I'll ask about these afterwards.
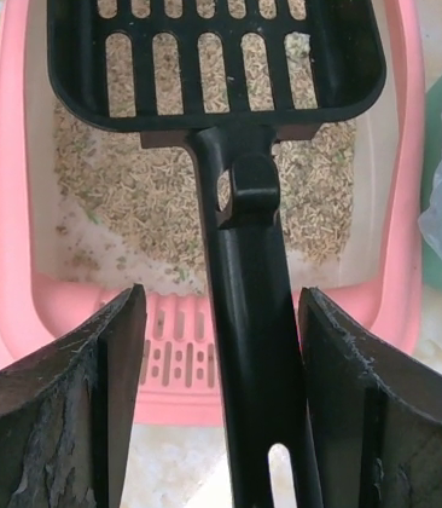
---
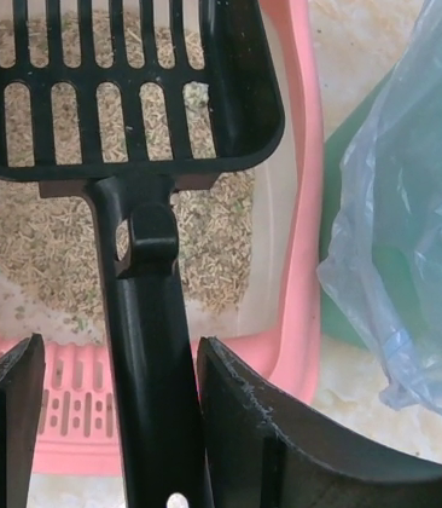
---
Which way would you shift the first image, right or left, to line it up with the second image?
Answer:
Left
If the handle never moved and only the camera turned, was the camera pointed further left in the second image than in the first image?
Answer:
No
